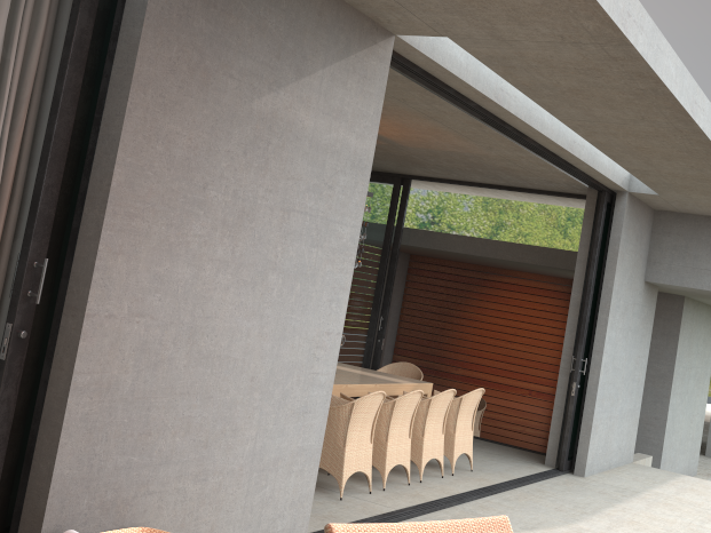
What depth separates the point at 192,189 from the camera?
15.6 ft

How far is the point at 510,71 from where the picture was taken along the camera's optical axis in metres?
6.64

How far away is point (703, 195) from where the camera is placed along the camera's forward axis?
10.7 metres

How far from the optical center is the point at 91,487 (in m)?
4.47

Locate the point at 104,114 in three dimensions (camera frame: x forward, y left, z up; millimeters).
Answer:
(4338, 1073, 651)

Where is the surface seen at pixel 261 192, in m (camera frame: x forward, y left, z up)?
(5.23, 0.48, 0.38)

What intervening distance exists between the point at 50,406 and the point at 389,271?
967 centimetres

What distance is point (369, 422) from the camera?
27.4 ft

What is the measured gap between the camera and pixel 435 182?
1407cm

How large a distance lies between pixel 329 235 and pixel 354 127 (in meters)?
0.66

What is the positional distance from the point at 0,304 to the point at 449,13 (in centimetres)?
280

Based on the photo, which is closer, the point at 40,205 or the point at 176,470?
the point at 40,205

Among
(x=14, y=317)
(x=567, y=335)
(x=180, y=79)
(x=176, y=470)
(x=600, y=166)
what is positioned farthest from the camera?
(x=567, y=335)

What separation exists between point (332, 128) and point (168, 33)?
150cm

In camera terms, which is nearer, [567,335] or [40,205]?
[40,205]

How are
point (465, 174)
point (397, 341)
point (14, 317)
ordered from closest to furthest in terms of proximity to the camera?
point (14, 317), point (465, 174), point (397, 341)

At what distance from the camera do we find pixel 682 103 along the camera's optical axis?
673 cm

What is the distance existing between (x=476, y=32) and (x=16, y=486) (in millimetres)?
3434

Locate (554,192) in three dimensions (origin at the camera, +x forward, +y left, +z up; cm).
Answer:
(1271, -253, 94)

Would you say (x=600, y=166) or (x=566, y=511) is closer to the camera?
(x=566, y=511)

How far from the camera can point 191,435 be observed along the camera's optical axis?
5037mm

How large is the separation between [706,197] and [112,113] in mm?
8135

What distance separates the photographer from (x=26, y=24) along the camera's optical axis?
4.25 metres
